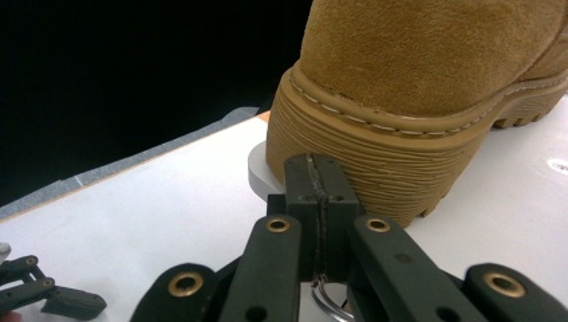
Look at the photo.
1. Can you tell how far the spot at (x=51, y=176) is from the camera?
Estimated at 1.001 metres.
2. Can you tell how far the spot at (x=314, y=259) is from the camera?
Estimated at 0.079 metres.
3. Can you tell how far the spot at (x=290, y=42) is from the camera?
Estimated at 1.336 metres.
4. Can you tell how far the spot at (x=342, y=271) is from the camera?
Estimated at 0.079 metres.
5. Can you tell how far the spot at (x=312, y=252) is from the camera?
Estimated at 0.078 metres.
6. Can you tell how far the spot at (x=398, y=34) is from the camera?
Estimated at 0.083 metres.
